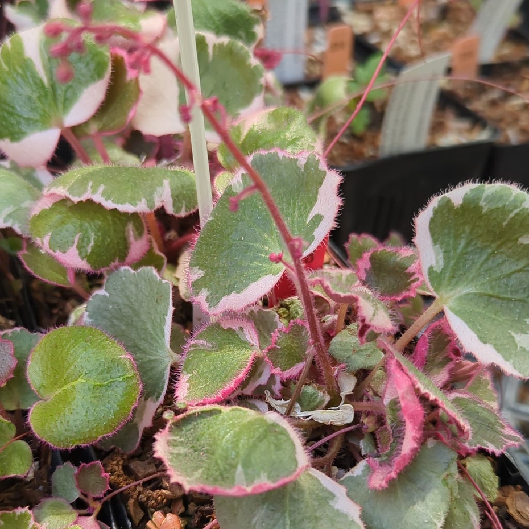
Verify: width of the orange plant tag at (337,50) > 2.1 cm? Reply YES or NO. NO
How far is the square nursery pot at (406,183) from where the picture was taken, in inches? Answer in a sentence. In this image, the depth of the square nursery pot at (406,183) is roughly 15.7 in.
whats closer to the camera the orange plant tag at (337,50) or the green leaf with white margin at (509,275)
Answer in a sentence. Measured from the camera, the closer of the orange plant tag at (337,50) and the green leaf with white margin at (509,275) is the green leaf with white margin.
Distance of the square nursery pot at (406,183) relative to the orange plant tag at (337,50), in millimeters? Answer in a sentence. The distance from the orange plant tag at (337,50) to the square nursery pot at (406,183) is 61 mm.
